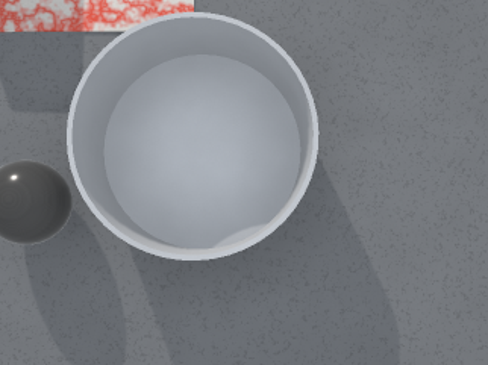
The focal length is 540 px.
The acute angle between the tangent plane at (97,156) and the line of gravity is 5 degrees.
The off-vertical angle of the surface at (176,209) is 90 degrees.
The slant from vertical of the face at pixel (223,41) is 3 degrees.
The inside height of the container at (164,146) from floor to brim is 0.046 m.
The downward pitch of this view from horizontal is 84 degrees.
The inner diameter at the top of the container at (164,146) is 0.111 m.
